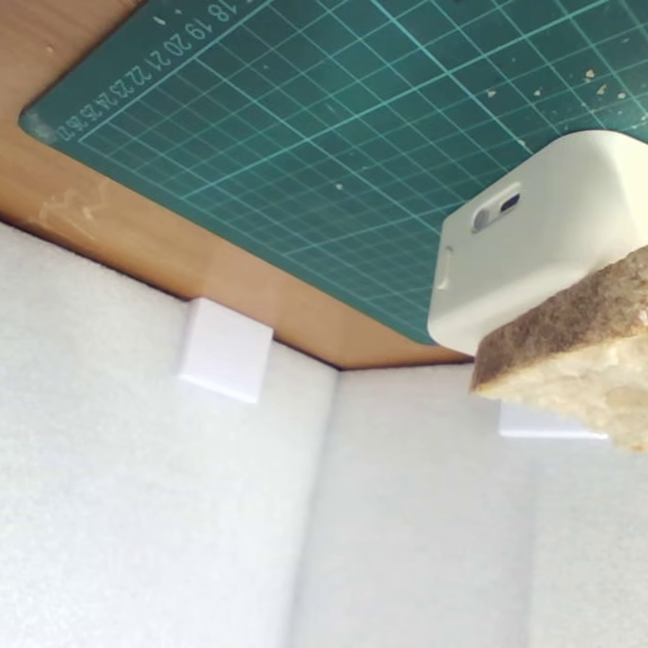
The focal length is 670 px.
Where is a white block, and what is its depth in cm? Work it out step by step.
Pixel: (226, 338)
Edges: (214, 391), (234, 311)
Apparent size = √((234 − 214)² + (391 − 311)²) = 82 px
True size ≈ 6.5 cm
Distance = focal length × true size ÷ apparent size = 670 × 6.5 ÷ 82 = 53.1 cm
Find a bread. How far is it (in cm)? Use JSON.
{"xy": [626, 356], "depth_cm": 22.4}
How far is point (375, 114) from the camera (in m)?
0.27
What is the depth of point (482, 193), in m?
0.29
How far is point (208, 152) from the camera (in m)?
0.32
